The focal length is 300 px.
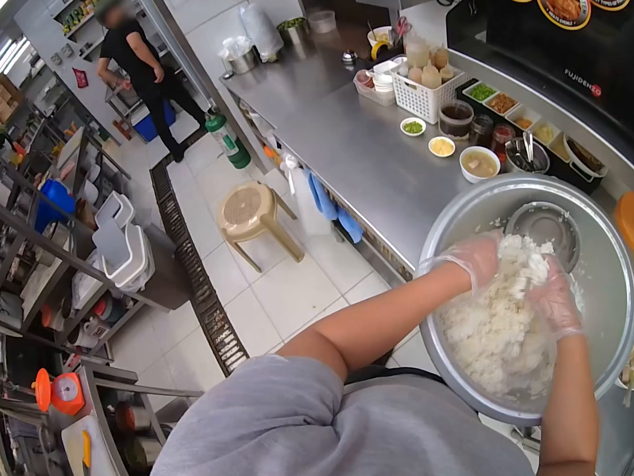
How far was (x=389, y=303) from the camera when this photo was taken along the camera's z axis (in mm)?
365

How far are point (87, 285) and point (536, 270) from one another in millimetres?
2075

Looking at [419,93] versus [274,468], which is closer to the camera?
[274,468]

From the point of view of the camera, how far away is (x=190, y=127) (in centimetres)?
283.7

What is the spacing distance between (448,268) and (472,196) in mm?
176

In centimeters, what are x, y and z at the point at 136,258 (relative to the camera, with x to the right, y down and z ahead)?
(-97.3, 10.6, 138.5)

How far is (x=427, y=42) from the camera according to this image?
699 millimetres

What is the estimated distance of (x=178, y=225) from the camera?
218.8 cm

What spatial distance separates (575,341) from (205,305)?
1.873 meters

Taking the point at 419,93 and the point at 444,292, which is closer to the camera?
the point at 444,292

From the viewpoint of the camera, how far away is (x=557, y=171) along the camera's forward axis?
20.66 inches

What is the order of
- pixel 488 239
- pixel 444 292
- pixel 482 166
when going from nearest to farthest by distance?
pixel 444 292 → pixel 488 239 → pixel 482 166

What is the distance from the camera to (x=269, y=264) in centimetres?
179.0

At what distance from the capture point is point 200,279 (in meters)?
1.903

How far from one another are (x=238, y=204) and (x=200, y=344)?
901 mm

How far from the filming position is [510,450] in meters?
0.176

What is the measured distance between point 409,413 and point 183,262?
2111 millimetres

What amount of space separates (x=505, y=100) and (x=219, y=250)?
184.4 cm

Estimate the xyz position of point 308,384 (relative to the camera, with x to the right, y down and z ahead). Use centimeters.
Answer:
(-0.8, 12.1, 22.4)

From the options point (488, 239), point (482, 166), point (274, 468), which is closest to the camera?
point (274, 468)

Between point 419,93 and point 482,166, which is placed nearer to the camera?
point 482,166

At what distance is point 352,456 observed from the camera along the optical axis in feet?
0.531

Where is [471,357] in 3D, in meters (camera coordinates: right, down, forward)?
(0.248, 0.194, 0.408)
